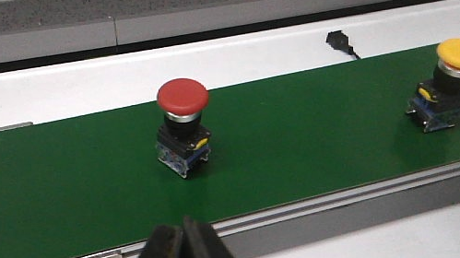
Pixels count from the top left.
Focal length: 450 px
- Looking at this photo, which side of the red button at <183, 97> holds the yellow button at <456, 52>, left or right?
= right
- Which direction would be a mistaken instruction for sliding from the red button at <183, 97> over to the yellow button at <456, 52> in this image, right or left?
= left
